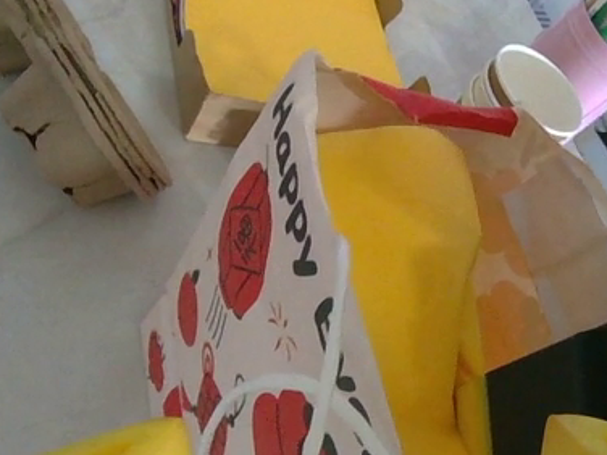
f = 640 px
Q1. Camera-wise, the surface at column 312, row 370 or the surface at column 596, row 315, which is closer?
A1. surface at column 312, row 370

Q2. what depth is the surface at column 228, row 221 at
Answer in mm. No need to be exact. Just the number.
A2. 259

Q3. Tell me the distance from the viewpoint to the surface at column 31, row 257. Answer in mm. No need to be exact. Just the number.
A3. 397

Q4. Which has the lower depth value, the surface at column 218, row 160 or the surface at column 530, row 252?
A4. surface at column 530, row 252

